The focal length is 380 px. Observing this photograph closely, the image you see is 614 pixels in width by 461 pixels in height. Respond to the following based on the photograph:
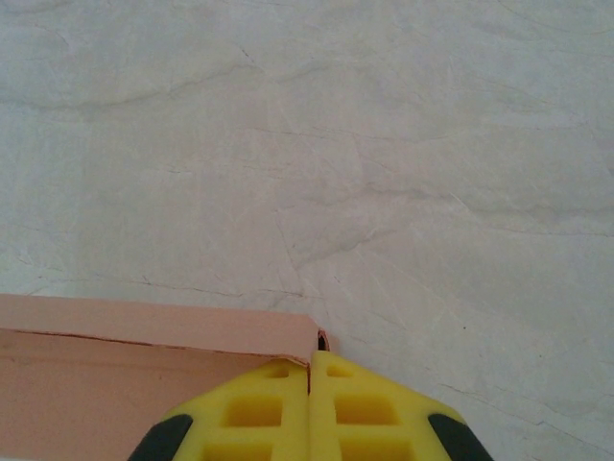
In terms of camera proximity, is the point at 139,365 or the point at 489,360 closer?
the point at 139,365

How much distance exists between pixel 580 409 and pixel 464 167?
146mm

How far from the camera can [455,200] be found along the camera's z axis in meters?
0.235

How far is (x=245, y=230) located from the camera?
242mm

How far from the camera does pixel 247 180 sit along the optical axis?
0.841ft

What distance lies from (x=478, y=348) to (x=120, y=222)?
0.770 ft

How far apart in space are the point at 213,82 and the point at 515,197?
23.1 cm

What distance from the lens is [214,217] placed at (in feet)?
0.814

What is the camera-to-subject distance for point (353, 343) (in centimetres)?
21.0

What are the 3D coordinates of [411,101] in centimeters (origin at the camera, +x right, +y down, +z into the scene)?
(7.7, -9.2, 26.6)

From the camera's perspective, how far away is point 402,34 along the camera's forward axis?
29.1 centimetres

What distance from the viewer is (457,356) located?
0.661 ft

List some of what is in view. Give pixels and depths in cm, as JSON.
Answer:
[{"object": "paper box", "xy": [125, 375], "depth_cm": 10.7}]

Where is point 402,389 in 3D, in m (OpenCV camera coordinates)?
(0.019, 0.030, 0.071)

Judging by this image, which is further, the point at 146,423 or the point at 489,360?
the point at 489,360

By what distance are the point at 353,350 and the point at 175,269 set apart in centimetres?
12.0

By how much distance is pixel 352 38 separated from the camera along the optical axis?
0.294m
